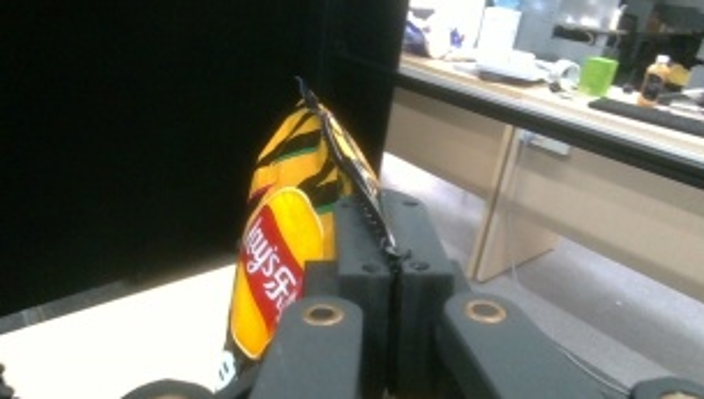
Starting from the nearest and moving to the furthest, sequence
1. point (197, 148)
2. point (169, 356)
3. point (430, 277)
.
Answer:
point (430, 277)
point (169, 356)
point (197, 148)

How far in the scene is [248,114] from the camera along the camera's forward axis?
1451mm

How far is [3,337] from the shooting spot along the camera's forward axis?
54.9 cm

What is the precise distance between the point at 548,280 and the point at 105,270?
5.449 feet

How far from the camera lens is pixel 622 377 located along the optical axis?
161.7cm

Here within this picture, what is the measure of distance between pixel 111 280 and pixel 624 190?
1514mm

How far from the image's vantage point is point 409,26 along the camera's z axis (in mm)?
2014

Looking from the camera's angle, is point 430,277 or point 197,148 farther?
point 197,148

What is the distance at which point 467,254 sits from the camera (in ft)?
7.17

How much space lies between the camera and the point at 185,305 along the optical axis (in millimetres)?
643

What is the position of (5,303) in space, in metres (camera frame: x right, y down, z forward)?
(-0.826, 0.248, 1.152)

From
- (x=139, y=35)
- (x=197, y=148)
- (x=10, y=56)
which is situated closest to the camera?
(x=10, y=56)

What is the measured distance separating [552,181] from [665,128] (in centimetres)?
36.0

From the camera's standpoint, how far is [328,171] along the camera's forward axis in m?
0.15

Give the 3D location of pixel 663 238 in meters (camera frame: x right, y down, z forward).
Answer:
(0.911, 0.115, 1.503)

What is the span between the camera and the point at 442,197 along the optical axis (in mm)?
2722

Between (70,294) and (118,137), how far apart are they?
43.3 cm

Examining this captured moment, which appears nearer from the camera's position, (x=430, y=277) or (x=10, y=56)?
(x=430, y=277)

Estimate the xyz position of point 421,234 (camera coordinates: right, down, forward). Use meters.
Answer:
(0.012, 0.006, 0.091)

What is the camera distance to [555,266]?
219.8 cm

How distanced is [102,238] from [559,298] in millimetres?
1633

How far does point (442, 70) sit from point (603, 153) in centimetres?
88.6
